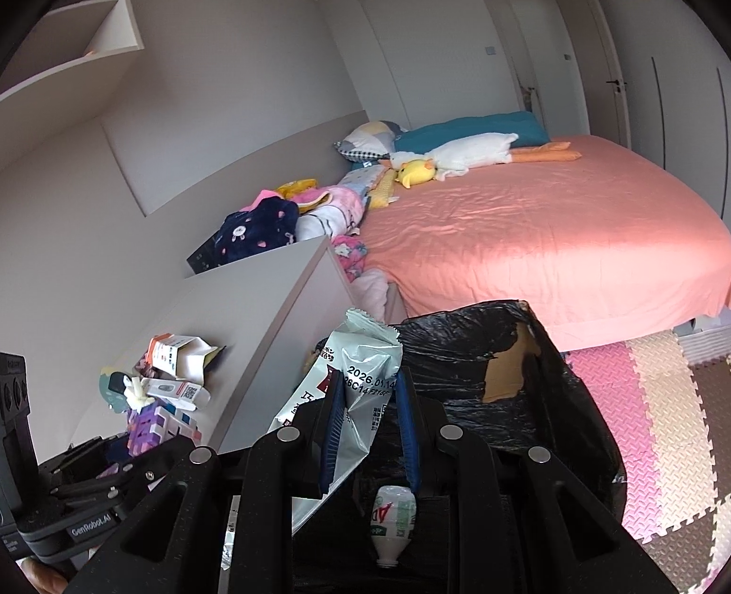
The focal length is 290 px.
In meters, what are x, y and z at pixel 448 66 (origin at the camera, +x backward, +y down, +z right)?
(-2.048, -2.212, 0.778)

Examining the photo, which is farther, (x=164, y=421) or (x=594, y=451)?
(x=594, y=451)

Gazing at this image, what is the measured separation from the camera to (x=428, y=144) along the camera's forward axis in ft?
5.328

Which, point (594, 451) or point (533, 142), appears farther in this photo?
point (533, 142)

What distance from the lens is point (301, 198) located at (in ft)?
3.179

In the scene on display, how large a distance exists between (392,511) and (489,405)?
24.5 centimetres

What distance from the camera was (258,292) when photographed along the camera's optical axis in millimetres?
447

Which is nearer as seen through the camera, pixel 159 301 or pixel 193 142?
pixel 159 301

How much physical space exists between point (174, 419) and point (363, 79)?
3.076 m

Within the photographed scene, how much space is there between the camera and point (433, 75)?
2.141 metres

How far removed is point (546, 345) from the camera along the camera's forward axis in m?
0.280

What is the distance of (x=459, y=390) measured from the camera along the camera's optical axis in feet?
1.497

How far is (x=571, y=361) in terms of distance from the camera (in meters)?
0.858

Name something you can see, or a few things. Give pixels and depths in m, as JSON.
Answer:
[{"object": "plastic bottle", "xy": [394, 517], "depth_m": 0.336}, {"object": "silvery snack wrapper", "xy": [365, 366], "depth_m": 0.116}, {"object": "cube", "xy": [152, 423], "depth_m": 0.131}]

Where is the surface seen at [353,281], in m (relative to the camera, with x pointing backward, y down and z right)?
(-0.868, -0.046, -0.037)

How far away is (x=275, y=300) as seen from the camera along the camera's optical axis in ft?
1.330

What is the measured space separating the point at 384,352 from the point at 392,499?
0.368m

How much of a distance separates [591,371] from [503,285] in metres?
0.500
